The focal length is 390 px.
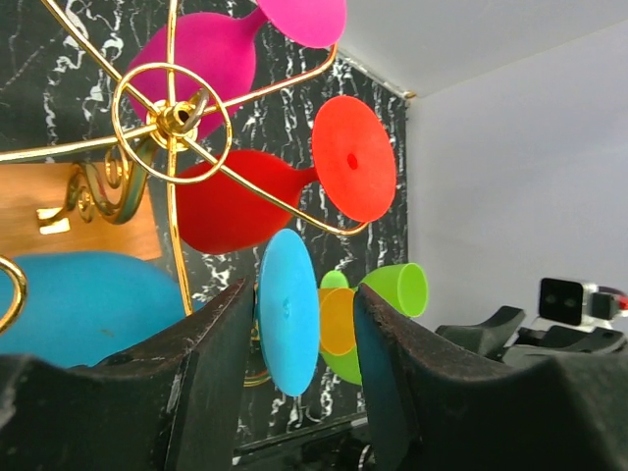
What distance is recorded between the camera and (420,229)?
0.928m

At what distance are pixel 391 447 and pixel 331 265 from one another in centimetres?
62.1

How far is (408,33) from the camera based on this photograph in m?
0.757

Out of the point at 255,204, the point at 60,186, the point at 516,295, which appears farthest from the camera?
the point at 516,295

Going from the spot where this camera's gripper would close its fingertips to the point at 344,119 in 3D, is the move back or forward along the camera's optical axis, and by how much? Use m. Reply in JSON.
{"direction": "forward", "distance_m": 0.071}

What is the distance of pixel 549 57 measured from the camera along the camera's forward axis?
0.773 m

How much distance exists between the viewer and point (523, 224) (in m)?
0.758

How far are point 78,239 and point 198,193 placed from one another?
195mm

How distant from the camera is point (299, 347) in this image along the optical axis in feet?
0.591

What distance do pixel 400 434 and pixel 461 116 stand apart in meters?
0.946

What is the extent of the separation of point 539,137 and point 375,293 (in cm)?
80.8

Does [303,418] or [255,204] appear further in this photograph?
[303,418]

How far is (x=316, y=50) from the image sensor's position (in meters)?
0.733

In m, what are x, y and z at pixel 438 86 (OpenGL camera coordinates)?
(0.321, 0.370, -0.933)

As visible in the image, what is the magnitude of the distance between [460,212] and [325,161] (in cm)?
73.4

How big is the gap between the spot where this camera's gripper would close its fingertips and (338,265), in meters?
0.570

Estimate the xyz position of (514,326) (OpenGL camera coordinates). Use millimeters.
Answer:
(193, -82, -355)

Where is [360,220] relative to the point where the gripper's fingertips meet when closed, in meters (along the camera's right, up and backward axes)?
(0.032, 0.029, -0.070)

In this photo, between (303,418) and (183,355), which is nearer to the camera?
(183,355)

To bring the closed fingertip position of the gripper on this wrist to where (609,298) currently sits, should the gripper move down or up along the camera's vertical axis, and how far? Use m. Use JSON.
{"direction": "down", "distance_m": 0.035}

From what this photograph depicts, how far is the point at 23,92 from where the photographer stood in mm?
400

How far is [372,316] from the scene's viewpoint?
0.344 feet

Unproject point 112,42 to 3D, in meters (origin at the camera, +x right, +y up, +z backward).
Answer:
(-0.240, 0.241, -0.469)

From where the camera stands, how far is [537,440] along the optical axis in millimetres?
36

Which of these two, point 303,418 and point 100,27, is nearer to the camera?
point 100,27

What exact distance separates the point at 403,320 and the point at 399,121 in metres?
0.895

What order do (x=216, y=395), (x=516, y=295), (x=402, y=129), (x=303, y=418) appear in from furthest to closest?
1. (x=402, y=129)
2. (x=516, y=295)
3. (x=303, y=418)
4. (x=216, y=395)
